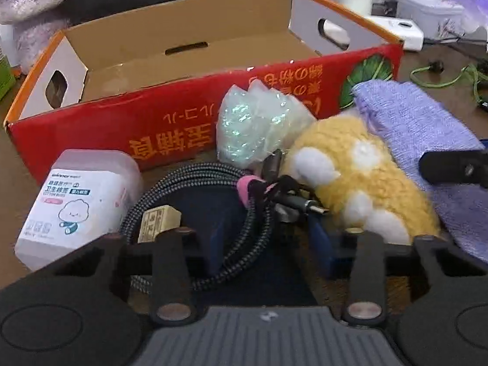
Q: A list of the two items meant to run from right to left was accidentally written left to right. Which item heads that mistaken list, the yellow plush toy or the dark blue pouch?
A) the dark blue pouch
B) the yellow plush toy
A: A
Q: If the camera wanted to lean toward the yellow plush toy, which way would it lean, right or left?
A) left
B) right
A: B
